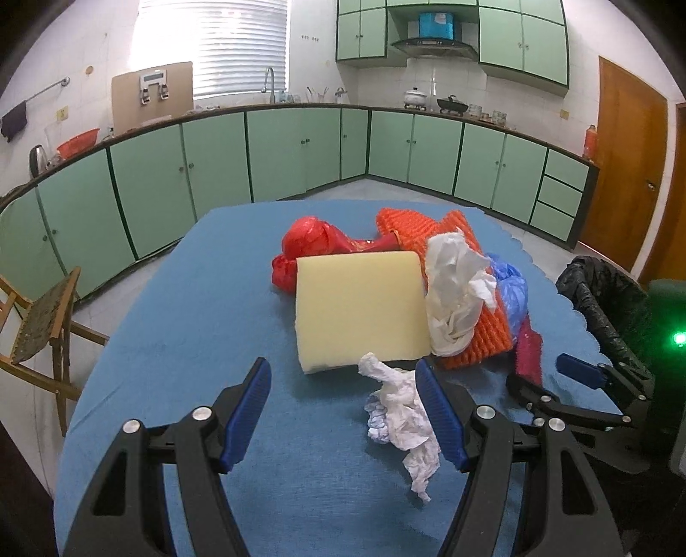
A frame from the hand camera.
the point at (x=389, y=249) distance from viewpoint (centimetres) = 25.5
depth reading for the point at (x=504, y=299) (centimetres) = 19.2
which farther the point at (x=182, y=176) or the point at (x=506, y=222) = point at (x=506, y=222)
